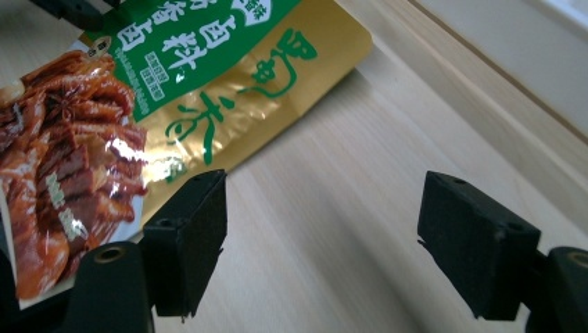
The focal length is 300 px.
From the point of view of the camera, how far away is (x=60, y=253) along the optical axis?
166 millimetres

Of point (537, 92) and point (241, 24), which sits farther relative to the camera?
point (241, 24)

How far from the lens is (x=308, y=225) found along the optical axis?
0.480 feet

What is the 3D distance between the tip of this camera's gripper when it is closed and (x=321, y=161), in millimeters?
45

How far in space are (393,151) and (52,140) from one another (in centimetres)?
20.4

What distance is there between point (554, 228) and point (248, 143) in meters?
0.144

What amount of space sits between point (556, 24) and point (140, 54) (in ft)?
0.704

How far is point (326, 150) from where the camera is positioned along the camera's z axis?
0.157m

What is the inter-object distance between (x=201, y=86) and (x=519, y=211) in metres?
0.175

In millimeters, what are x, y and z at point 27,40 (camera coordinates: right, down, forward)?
(-221, -104, 249)

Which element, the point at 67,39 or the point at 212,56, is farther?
the point at 67,39

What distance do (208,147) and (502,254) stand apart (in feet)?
0.469

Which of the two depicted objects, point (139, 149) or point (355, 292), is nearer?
point (355, 292)

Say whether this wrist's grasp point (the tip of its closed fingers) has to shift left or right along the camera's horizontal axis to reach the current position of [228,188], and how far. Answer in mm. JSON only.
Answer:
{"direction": "left", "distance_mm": 44}

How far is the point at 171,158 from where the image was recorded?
0.170 meters

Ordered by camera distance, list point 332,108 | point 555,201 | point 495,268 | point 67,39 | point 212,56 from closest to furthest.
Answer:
1. point 495,268
2. point 555,201
3. point 332,108
4. point 212,56
5. point 67,39

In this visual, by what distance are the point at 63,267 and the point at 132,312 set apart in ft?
0.517

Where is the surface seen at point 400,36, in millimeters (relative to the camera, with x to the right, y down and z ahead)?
(61, -74, 171)

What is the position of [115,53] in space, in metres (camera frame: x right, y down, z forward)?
(-0.120, -0.076, 0.202)

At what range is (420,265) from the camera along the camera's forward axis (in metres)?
0.130

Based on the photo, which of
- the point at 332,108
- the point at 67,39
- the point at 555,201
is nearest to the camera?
the point at 555,201

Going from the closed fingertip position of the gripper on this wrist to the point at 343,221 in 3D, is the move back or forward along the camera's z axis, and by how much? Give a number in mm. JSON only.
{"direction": "forward", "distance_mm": 31}

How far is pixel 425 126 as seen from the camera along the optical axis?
15.0 centimetres

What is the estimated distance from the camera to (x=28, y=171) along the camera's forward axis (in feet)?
0.609

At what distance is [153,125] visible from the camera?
177 millimetres

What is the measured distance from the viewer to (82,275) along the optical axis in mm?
57

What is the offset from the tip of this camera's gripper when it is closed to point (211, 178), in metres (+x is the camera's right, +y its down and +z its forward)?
(-0.033, -0.003, -0.025)
